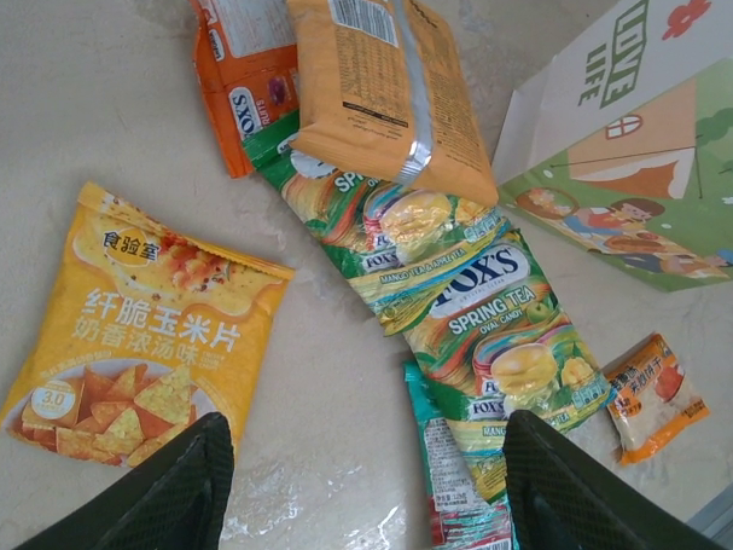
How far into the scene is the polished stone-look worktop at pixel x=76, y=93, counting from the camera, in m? 0.299 metres
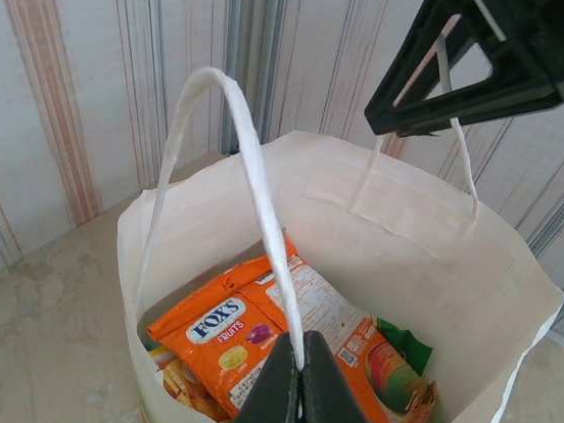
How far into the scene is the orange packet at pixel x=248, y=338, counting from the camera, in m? 0.239 metres
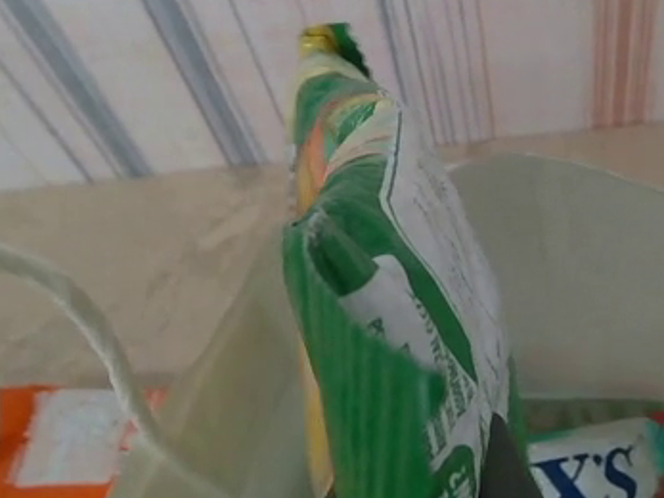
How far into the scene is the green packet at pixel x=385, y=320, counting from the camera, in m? 0.072 metres
